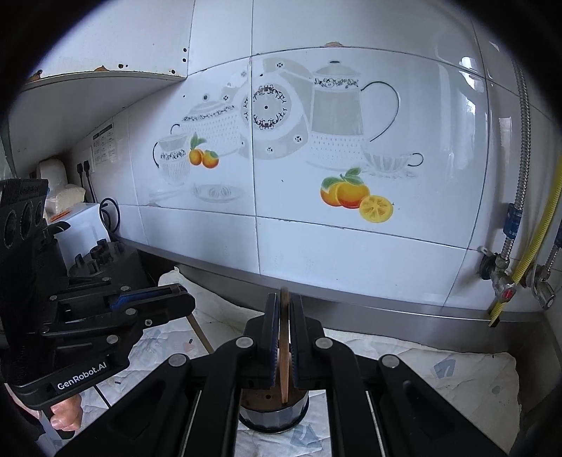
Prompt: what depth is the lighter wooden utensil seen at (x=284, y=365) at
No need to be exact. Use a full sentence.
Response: The distance between the lens and the lighter wooden utensil seen at (x=284, y=365) is 0.13 m.

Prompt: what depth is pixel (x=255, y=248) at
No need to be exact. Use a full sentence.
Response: The distance between the lens and pixel (x=255, y=248) is 0.36 m.

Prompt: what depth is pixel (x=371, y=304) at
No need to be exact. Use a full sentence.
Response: The distance between the lens and pixel (x=371, y=304) is 0.31 m.

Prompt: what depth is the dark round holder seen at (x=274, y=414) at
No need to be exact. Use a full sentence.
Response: The distance between the lens and the dark round holder seen at (x=274, y=414) is 0.17 m.

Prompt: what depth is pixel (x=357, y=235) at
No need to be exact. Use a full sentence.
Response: The distance between the lens and pixel (x=357, y=235) is 0.29 m.

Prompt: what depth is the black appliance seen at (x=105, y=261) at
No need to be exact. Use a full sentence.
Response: The distance between the lens and the black appliance seen at (x=105, y=261) is 0.32 m.

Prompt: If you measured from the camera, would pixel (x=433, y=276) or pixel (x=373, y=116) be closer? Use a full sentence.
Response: Between pixel (x=433, y=276) and pixel (x=373, y=116), the one that comes first in depth is pixel (x=373, y=116).

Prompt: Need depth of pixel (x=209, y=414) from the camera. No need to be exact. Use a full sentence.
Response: Relative to the camera, pixel (x=209, y=414) sits at a depth of 0.04 m.

